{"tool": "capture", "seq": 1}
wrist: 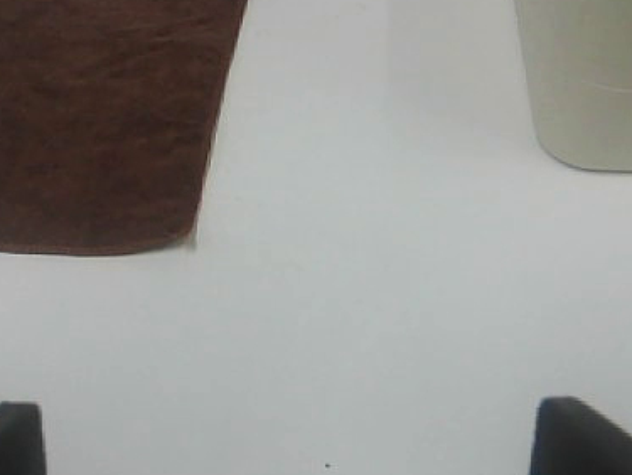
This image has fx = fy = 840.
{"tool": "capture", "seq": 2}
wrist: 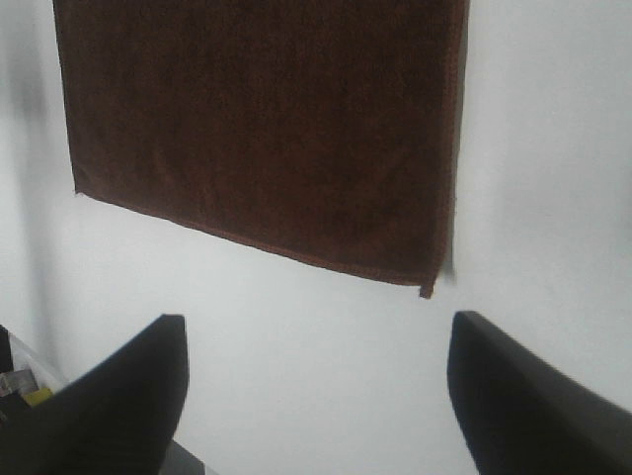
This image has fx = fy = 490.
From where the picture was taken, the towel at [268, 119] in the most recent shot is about 0.253 m away.
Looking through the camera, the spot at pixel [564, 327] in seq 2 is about 0.179 m away.
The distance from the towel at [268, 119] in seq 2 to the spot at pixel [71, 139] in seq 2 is 0.223 m.
